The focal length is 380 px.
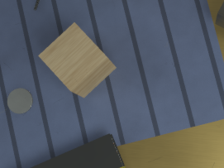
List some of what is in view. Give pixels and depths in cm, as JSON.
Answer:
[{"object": "bolt", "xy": [37, 1], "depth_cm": 40.4}, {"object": "coin", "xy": [20, 101], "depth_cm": 39.1}, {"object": "block", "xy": [77, 61], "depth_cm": 34.2}]

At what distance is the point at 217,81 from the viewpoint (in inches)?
14.11

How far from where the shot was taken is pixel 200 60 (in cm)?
36.5

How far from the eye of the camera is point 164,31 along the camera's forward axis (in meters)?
0.377

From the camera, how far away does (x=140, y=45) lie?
0.379m

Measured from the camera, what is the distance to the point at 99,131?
0.373 meters

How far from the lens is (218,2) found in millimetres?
372

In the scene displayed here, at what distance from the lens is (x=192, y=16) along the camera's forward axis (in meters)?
0.374
